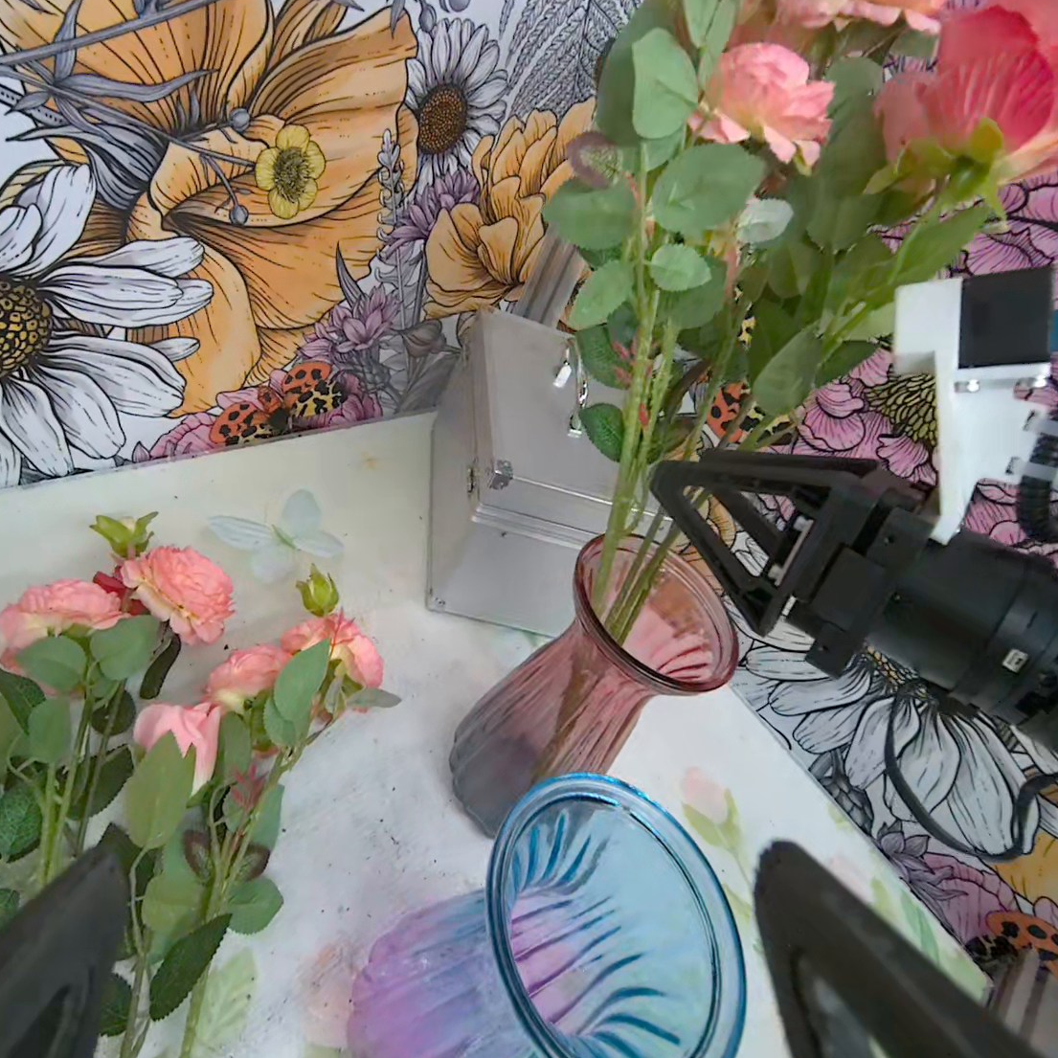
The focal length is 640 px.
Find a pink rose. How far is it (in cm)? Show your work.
Position in the image: (177, 580)
Endpoints: (145, 554), (223, 623)
Apparent size = √((223 − 145)² + (623 − 554)²) = 104 px
Physical size ≈ 6.7 cm
Depth = focal length × physical size ÷ apparent size = 640 × 6.7 ÷ 104 = 41.2 cm
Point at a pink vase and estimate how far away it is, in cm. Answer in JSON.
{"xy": [554, 720], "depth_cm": 40.1}
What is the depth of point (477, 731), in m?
0.46
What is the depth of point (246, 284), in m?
0.55
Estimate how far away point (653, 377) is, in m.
0.33
